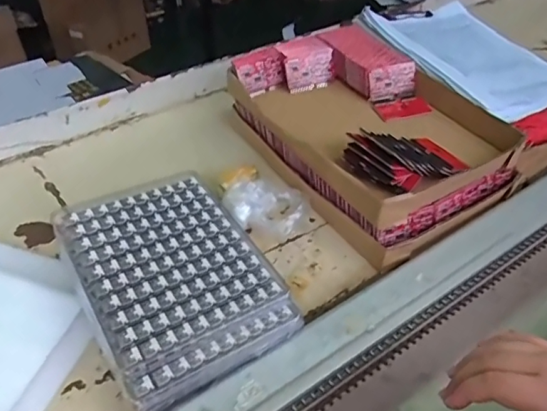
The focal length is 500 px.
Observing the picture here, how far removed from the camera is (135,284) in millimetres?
432

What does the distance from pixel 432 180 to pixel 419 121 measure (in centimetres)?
12.1

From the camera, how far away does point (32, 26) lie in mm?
2544

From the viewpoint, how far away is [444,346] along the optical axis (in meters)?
0.568

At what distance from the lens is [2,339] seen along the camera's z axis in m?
0.420

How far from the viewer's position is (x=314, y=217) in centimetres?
57.5

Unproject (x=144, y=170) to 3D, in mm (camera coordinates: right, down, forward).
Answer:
(-188, -50, 727)

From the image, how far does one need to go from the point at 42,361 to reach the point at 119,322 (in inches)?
2.96

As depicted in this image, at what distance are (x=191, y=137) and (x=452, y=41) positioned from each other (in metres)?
0.440

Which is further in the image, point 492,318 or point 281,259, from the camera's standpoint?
point 492,318

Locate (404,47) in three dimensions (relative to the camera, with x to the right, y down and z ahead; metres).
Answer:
(0.194, -0.233, 0.741)

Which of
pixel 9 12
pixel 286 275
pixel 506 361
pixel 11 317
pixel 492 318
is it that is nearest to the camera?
pixel 506 361

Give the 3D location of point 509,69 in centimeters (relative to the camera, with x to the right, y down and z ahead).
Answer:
(34.2, -19.7, 72.4)

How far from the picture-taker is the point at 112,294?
16.67 inches

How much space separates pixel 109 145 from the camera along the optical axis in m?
0.693

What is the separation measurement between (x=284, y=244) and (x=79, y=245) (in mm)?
209

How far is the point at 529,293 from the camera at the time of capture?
0.606 meters

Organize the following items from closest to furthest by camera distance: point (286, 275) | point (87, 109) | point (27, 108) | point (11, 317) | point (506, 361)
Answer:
1. point (506, 361)
2. point (11, 317)
3. point (286, 275)
4. point (87, 109)
5. point (27, 108)

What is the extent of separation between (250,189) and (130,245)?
0.149 m

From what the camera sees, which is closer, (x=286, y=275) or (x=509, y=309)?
(x=286, y=275)

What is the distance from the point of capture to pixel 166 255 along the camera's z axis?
0.456m

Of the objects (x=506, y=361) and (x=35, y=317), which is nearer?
(x=506, y=361)

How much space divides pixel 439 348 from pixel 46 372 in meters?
0.407
